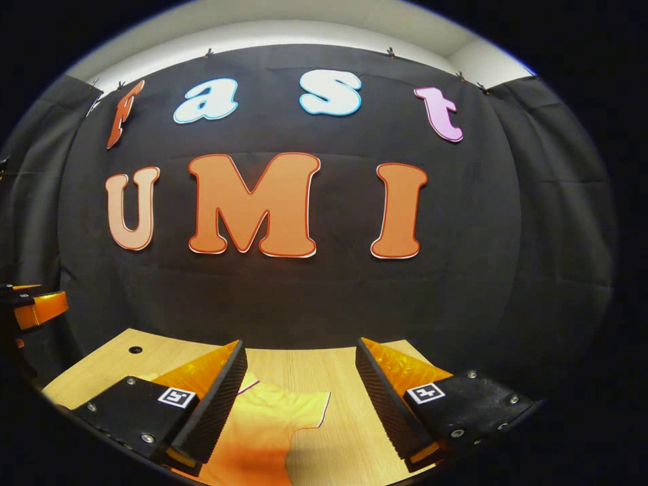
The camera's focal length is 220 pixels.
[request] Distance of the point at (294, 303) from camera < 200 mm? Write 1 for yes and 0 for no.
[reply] 0
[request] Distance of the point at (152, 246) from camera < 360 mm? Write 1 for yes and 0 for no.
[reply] 0
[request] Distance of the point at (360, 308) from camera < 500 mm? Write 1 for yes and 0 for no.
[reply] 0
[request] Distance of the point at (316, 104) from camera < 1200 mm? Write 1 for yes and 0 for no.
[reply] 1
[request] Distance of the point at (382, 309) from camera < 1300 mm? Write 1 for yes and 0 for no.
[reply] 1
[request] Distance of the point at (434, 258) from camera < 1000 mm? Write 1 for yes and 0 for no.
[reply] 1
